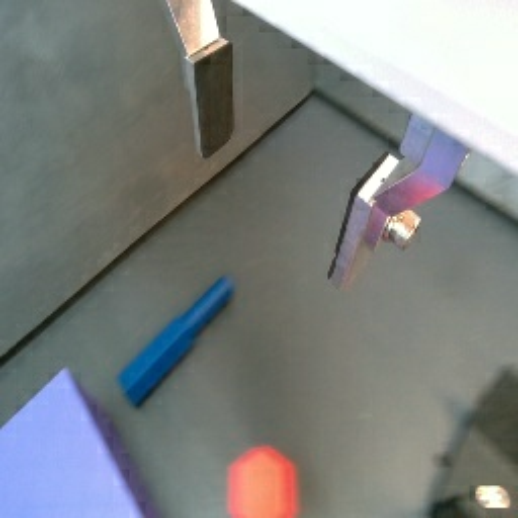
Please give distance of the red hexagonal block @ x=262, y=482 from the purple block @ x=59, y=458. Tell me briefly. Around 11.6 centimetres, point to point.
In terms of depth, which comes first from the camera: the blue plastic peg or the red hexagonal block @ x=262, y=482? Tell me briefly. Going with the red hexagonal block.
